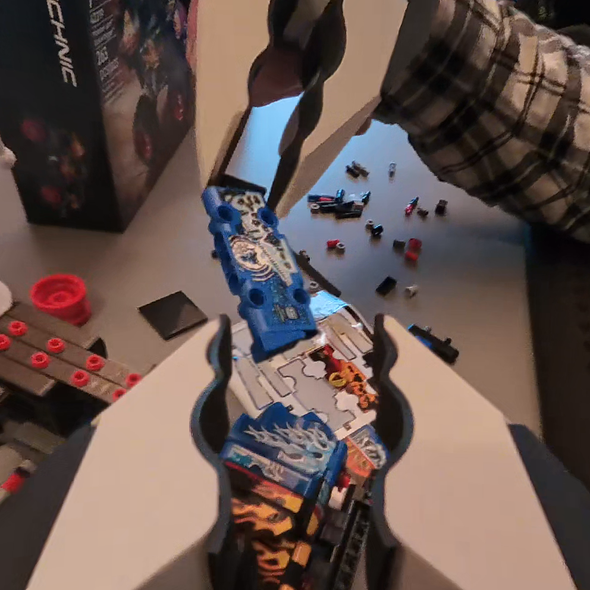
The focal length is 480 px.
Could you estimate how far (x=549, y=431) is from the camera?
0.27 metres

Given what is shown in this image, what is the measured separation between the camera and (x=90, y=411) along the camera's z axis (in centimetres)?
18.5

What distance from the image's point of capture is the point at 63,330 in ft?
0.59

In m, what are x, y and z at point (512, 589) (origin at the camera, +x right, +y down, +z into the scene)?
(0.029, 0.040, 0.057)

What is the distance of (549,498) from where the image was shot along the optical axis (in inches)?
2.82

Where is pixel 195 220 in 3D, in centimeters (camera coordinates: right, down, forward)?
(-8.0, -5.1, 40.2)

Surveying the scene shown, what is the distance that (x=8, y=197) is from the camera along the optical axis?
0.39 metres

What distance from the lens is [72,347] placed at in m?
0.18

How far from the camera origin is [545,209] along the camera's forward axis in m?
0.36

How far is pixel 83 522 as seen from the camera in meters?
0.07

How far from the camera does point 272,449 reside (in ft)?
0.59
